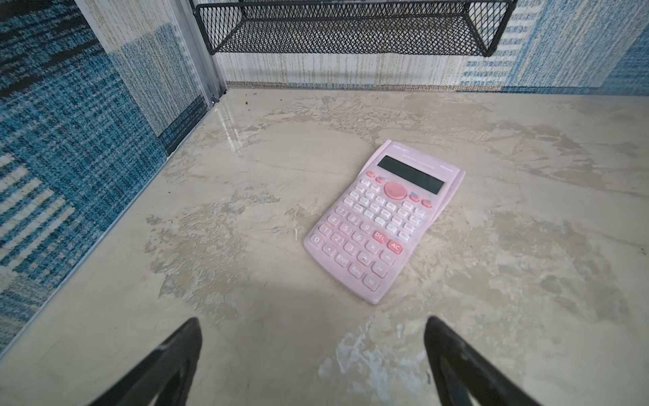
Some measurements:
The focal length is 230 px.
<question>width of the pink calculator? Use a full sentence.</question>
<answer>To grasp the pink calculator, the gripper must open about 7.5 centimetres.</answer>
